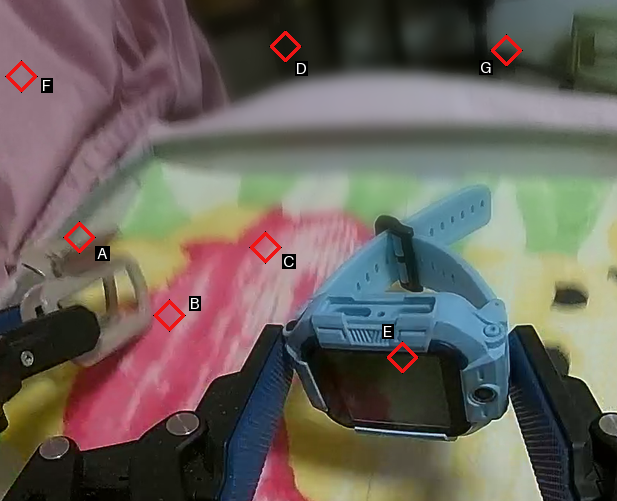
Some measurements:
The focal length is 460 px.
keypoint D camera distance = 835 mm.
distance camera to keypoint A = 252 mm.
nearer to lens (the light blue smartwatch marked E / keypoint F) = The light blue smartwatch marked E.
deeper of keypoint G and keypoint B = Keypoint G.
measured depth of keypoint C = 240 mm.
